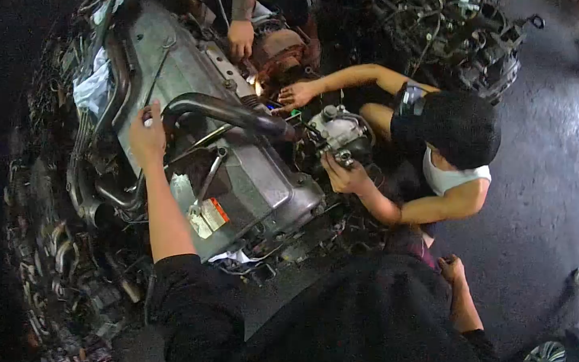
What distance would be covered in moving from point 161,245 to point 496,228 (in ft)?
5.529

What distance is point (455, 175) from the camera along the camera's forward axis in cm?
60.3

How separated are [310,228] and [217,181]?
0.540 m

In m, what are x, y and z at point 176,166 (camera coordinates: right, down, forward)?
(-0.264, -0.037, 0.535)

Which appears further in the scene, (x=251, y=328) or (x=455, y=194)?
(x=251, y=328)

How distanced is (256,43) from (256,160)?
53.2cm

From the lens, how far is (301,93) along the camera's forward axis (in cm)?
77.3

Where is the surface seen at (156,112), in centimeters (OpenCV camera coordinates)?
(-27.3, -14.2, 43.7)

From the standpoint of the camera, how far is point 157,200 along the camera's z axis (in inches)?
16.21

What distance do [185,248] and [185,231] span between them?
0.100 feet

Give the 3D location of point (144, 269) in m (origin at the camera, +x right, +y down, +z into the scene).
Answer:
(-0.698, 0.394, 0.964)

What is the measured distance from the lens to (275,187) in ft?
1.711

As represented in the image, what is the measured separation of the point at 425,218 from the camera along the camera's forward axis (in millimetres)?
685

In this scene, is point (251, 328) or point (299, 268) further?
point (251, 328)

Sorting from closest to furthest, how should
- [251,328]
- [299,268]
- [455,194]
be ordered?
[455,194] < [299,268] < [251,328]

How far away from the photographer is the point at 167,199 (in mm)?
427

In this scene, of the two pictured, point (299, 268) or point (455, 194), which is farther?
point (299, 268)

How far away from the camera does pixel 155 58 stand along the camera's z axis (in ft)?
1.724

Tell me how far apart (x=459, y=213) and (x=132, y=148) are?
924mm

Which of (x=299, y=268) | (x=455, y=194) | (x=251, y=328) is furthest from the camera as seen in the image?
(x=251, y=328)

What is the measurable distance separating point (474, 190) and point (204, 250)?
75.2cm

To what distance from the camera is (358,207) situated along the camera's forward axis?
2.928ft

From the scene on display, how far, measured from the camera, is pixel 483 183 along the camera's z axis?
0.550 meters
